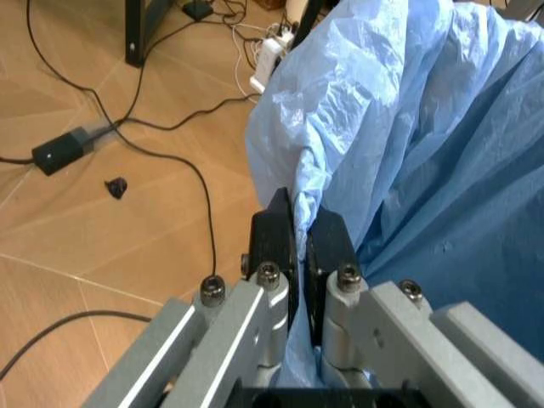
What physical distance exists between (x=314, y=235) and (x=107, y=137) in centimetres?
86.7

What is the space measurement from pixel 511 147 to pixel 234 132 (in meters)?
0.921

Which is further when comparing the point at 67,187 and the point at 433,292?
the point at 67,187

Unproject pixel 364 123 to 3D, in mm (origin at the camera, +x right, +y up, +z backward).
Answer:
(41, 26, -119)

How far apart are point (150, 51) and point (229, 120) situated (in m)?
0.392

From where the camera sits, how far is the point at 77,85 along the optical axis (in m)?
0.860

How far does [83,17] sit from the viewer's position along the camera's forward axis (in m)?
1.048

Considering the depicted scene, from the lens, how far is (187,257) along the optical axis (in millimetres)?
696

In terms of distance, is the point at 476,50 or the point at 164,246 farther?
the point at 164,246

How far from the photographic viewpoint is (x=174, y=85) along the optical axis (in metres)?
1.030

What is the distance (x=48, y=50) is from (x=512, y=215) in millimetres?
1198

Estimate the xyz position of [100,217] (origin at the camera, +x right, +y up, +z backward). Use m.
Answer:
(-0.416, -0.023, -0.666)

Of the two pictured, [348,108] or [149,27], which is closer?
[348,108]

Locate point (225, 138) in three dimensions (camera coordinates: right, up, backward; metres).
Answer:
(-0.161, 0.176, -0.979)

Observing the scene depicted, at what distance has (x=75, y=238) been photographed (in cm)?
62.0

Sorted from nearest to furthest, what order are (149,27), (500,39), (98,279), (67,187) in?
1. (500,39)
2. (98,279)
3. (67,187)
4. (149,27)

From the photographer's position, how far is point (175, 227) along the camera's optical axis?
28.53 inches

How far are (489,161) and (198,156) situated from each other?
818mm

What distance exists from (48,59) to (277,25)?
1170 mm

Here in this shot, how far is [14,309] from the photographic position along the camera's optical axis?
0.515m

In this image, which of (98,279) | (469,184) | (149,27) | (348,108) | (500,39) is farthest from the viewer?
(149,27)

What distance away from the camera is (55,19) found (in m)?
0.986

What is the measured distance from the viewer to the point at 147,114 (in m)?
0.901
